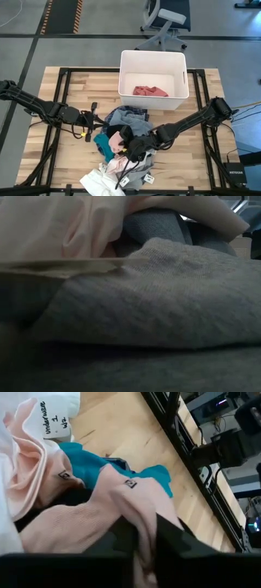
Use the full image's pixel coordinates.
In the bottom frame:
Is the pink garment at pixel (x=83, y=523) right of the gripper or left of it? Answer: Left.
